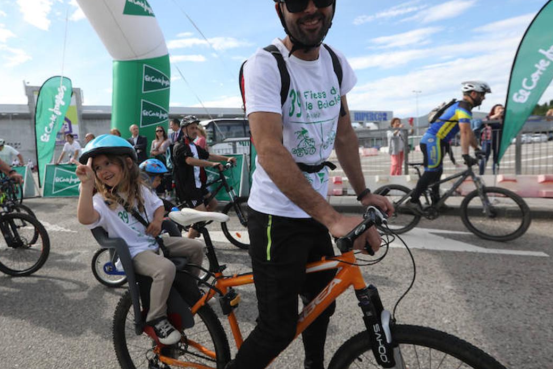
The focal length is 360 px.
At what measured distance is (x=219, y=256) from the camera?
479 centimetres

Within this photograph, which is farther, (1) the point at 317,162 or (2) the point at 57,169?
(2) the point at 57,169

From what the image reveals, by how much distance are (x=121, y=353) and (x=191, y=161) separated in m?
3.28

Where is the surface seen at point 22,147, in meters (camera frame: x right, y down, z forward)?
(-28.74, -4.18, 38.55)

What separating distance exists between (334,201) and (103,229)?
6.04 metres

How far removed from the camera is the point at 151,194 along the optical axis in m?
2.42

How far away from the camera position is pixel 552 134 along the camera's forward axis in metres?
8.17

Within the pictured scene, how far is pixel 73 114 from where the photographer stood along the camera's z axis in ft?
85.1

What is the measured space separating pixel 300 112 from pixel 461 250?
398 centimetres

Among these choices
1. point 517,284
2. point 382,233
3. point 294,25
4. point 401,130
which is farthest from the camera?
point 401,130

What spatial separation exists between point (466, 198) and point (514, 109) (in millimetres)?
3100

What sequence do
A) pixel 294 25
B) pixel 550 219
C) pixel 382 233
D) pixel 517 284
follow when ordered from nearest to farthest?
pixel 294 25, pixel 382 233, pixel 517 284, pixel 550 219

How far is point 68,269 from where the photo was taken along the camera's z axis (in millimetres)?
4394

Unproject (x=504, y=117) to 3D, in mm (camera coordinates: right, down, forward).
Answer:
(4317, -1286, 7168)

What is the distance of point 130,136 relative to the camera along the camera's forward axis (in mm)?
10140

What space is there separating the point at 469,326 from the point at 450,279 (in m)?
0.92

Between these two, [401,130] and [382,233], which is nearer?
[382,233]

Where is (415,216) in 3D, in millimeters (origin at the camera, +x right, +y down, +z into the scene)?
(2050, 469, 5510)

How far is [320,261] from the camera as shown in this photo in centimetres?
160

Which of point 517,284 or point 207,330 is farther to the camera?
point 517,284

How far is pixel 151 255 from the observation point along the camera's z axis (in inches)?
78.4

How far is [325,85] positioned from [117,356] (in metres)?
1.91

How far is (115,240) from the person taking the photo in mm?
1939
